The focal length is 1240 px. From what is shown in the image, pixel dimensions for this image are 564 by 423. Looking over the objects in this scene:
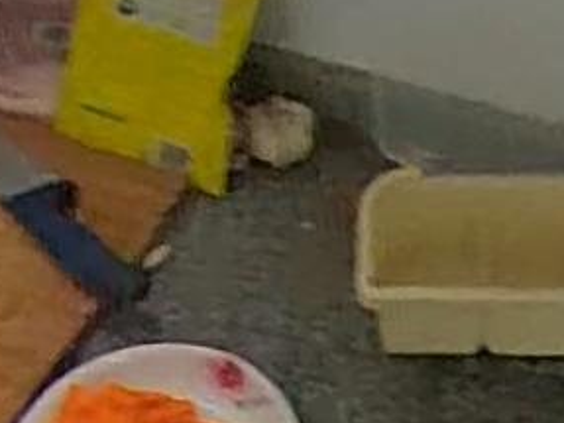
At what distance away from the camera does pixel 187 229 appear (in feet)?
2.817

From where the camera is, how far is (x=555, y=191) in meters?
0.822

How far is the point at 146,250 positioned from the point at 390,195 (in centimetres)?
17.1

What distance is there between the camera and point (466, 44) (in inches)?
32.55

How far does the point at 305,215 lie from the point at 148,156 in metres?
0.122

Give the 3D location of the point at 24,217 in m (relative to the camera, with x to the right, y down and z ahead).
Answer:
(-0.175, 0.004, 0.849)

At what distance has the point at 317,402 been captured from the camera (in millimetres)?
777

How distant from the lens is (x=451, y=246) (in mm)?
880

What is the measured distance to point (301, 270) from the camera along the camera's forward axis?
83.8 centimetres

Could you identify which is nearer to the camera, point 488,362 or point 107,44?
point 488,362

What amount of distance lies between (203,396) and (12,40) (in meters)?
0.342

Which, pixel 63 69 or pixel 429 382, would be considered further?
pixel 63 69

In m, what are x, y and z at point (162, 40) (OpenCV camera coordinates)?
(-0.084, -0.119, 0.875)

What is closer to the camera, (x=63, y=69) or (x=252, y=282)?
(x=252, y=282)

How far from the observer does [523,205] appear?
2.738ft

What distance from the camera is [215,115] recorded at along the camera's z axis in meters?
0.883

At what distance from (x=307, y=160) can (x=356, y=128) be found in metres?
0.045

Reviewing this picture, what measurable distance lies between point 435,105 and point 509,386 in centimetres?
21.8

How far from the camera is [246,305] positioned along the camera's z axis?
826 millimetres

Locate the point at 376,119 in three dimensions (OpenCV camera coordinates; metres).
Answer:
(0.070, -0.068, 0.925)

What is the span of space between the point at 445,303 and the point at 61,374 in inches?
9.56
